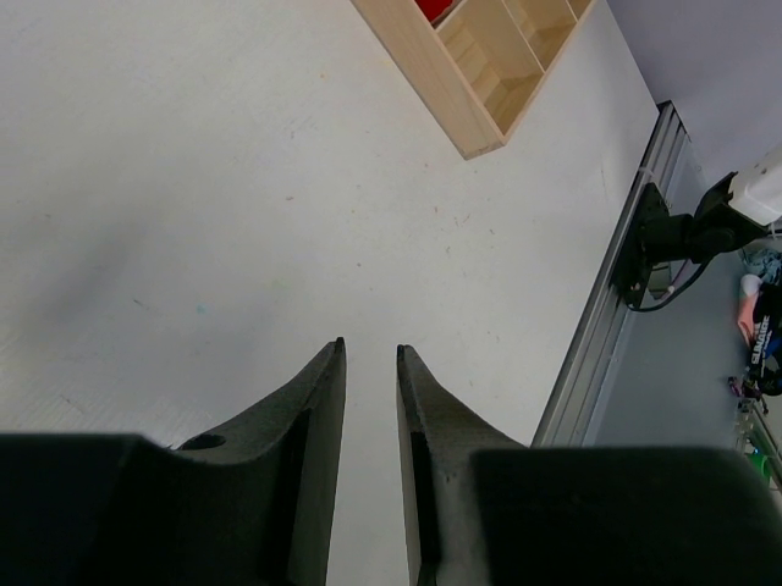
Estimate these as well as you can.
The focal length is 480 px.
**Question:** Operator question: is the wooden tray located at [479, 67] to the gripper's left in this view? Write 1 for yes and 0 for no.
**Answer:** 0

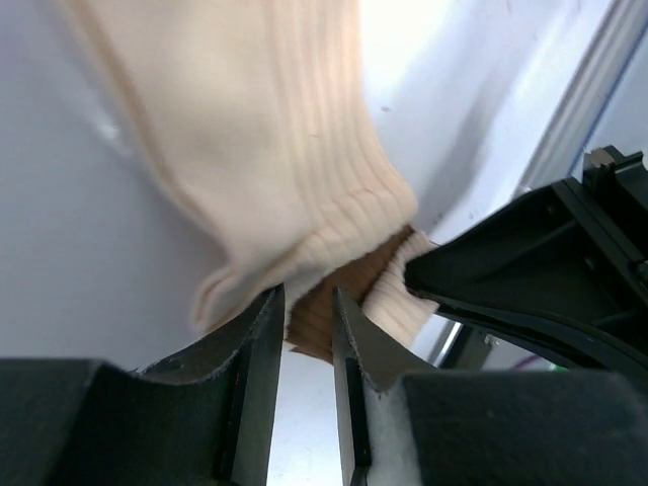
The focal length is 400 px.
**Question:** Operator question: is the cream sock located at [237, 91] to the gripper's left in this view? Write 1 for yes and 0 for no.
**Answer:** 1

